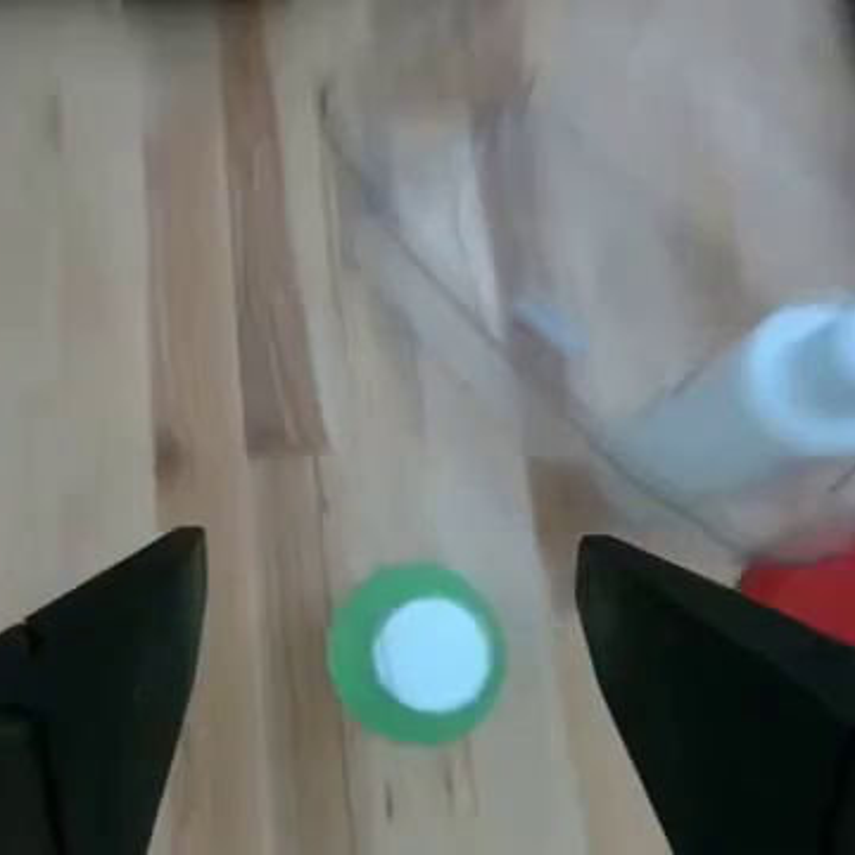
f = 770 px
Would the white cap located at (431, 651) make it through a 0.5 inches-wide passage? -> no
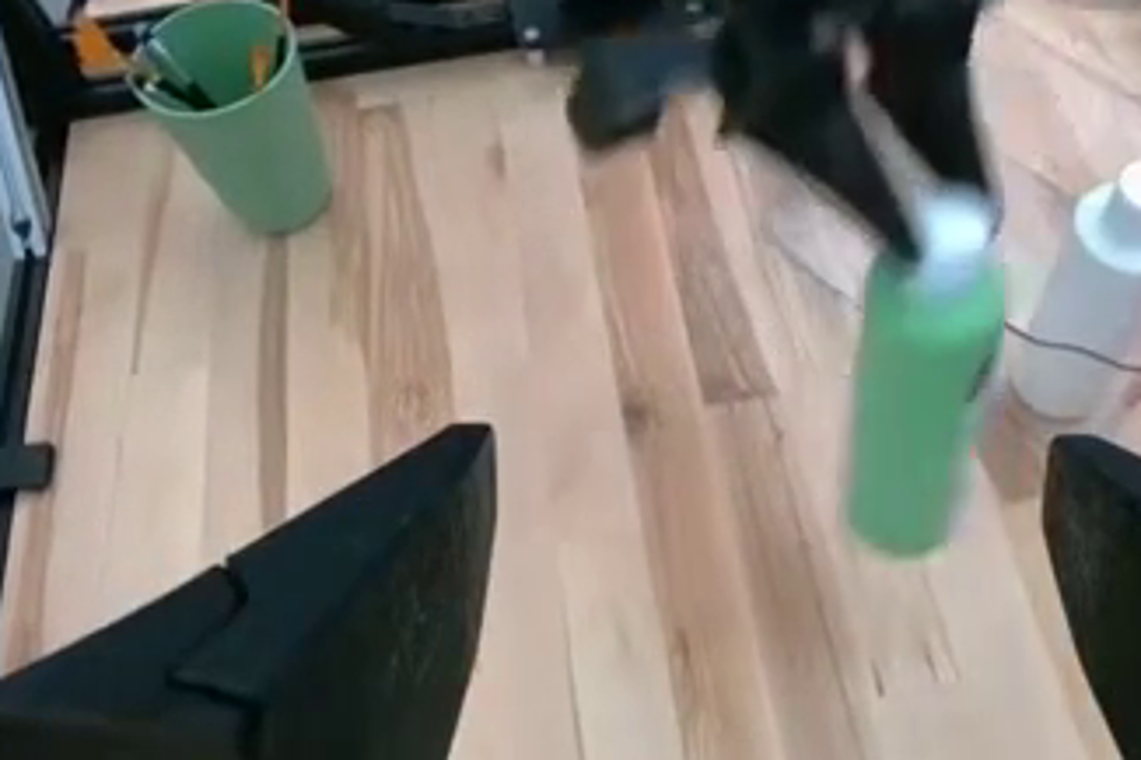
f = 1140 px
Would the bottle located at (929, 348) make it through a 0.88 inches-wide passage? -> no
